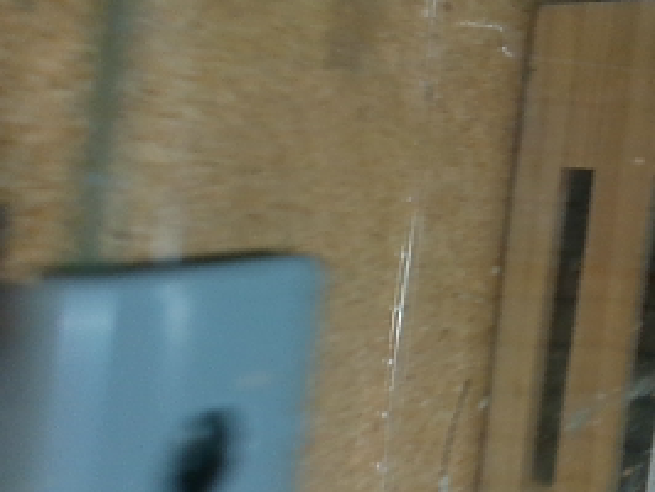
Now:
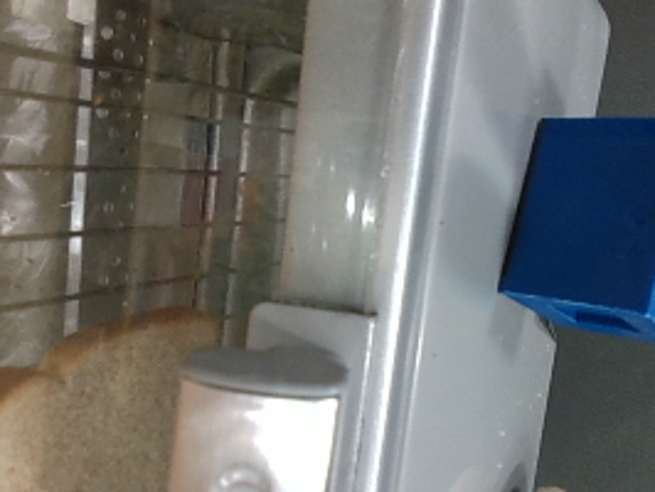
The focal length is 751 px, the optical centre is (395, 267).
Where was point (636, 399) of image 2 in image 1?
out of view
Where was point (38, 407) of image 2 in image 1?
out of view
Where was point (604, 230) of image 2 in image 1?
out of view
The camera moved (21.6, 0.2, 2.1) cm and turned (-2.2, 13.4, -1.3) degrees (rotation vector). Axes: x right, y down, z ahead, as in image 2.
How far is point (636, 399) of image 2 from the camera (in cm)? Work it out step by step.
In image 1: out of view, so can't triangulate
Depth ≈ 44.5 cm
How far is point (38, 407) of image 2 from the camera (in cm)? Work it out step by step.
In image 1: out of view, so can't triangulate
Depth ≈ 19.1 cm
